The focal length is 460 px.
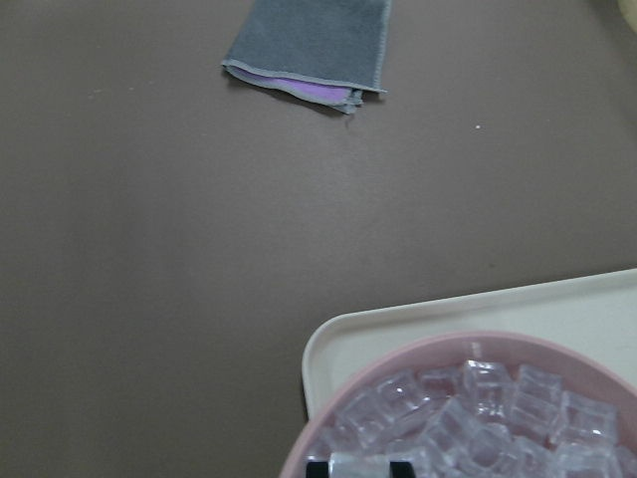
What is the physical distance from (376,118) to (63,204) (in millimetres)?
253

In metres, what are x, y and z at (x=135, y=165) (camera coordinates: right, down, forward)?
(-0.142, -0.056, 0.356)

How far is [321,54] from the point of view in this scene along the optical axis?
15.67 inches

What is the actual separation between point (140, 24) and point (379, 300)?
325 mm

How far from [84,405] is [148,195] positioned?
0.493 ft

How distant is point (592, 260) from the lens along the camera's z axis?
0.338 m

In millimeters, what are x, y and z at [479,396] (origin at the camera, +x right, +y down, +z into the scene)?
(79, 79, 228)

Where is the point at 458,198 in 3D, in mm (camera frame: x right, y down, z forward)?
(107, -30, 355)

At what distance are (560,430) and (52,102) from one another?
422 millimetres

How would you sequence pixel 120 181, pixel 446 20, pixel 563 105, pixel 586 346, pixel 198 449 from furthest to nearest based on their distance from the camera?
pixel 446 20, pixel 563 105, pixel 120 181, pixel 586 346, pixel 198 449

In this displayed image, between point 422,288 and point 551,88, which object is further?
point 551,88

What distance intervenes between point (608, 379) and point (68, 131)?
0.398m

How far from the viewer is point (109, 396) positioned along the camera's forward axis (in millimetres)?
290

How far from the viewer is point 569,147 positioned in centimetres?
37.8

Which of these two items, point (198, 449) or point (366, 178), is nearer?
point (198, 449)

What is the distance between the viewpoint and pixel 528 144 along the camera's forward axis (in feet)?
1.239

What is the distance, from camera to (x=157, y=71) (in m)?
0.394

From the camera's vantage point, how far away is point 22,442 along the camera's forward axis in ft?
0.911

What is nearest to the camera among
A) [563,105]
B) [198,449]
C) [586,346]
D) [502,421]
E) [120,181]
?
[502,421]

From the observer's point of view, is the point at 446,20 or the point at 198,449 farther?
the point at 446,20

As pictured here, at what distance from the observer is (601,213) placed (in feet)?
1.162

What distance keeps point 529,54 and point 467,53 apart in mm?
57

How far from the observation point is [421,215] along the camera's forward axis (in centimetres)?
34.9
